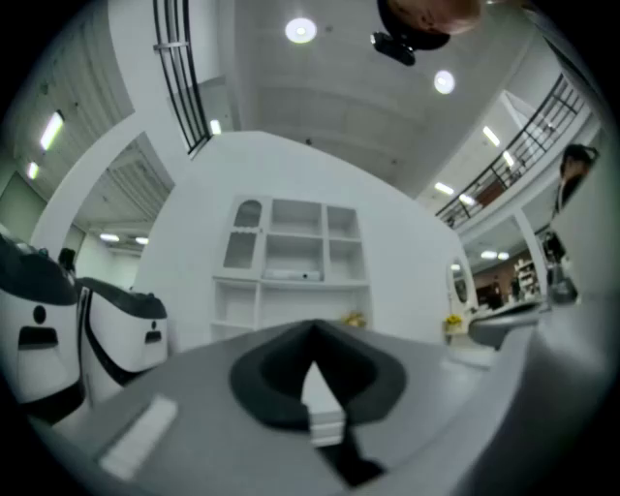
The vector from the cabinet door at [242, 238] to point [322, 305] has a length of 0.720 m.
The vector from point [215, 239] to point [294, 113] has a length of 4.536 m.
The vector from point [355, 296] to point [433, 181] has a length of 5.714 m.
